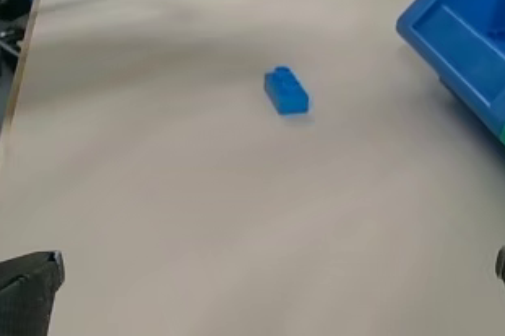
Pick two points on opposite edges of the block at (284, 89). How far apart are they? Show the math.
True span ≈ 2.9 cm
Opposite edges: (273, 68), (299, 116)
Span in pixels = √((299 - 273)² + (116 - 68)²) = 55 px
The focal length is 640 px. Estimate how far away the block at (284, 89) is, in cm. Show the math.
Distance = focal length × true span / span in pixels = 640 × 2.9 / 55 = 33.7 cm
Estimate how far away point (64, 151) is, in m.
0.297
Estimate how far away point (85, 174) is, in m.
0.283
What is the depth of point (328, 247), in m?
0.245
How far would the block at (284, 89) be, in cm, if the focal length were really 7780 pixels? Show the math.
Distance = focal length × true span / span in pixels = 7780 × 2.9 / 55 = 410.2 cm
